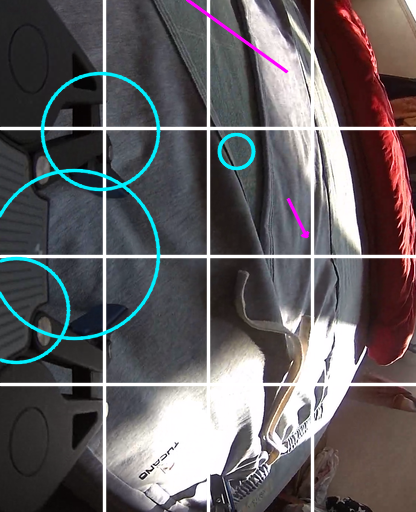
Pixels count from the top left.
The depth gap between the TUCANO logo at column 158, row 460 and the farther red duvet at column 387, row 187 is 43.2 centimeters.
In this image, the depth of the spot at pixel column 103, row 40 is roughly 13.4 centimeters.
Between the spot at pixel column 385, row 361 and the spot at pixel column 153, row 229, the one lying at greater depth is the spot at pixel column 385, row 361.
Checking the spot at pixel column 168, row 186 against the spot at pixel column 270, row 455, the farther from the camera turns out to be the spot at pixel column 270, row 455.
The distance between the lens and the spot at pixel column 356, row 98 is 55.9 centimeters.
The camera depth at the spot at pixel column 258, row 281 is 24.3 centimeters.
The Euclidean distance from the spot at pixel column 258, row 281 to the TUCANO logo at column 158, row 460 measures 18.6 centimeters.
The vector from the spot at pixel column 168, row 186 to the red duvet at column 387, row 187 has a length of 69.3 centimeters.
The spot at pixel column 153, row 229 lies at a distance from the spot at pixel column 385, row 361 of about 105.5 centimeters.
